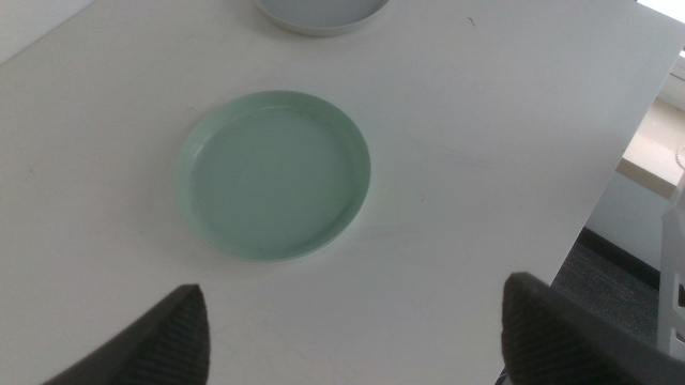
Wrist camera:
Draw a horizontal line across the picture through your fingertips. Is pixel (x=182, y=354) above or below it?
Below.
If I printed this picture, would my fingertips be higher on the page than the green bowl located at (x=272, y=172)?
No.
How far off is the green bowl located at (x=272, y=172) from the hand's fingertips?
38.9 cm.
